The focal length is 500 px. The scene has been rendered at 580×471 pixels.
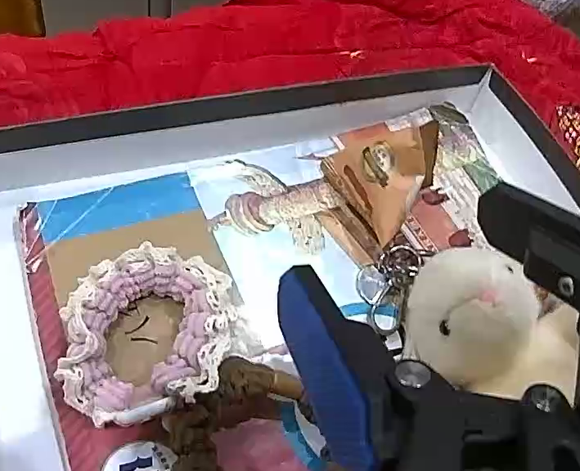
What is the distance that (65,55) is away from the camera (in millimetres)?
260

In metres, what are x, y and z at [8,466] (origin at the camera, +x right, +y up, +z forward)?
(-0.089, -0.086, 0.142)

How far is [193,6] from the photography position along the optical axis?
1.098 meters

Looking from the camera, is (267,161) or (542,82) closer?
(267,161)

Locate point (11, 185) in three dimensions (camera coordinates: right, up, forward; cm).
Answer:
(-12.1, 2.0, 19.5)

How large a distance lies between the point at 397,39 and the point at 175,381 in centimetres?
29.4

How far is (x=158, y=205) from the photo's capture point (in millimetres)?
216

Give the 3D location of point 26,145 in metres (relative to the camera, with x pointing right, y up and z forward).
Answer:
(-0.111, 0.037, 0.189)

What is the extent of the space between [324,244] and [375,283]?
0.096 feet

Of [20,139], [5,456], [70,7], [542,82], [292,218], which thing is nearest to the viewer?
[5,456]

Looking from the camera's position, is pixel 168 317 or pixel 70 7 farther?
pixel 70 7

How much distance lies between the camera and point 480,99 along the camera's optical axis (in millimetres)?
298

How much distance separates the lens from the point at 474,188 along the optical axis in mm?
271

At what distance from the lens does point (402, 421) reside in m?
0.082

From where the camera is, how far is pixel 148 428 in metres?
0.164

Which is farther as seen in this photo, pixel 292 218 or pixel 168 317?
pixel 292 218

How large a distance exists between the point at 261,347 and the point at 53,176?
0.116m

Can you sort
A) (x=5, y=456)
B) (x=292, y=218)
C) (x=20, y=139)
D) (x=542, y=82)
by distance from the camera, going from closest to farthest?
(x=5, y=456) → (x=20, y=139) → (x=292, y=218) → (x=542, y=82)

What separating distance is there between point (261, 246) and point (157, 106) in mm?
76

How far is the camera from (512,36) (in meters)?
0.395

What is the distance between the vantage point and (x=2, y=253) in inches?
7.23

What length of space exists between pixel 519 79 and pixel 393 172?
20.4 centimetres

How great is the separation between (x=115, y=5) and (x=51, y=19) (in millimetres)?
156
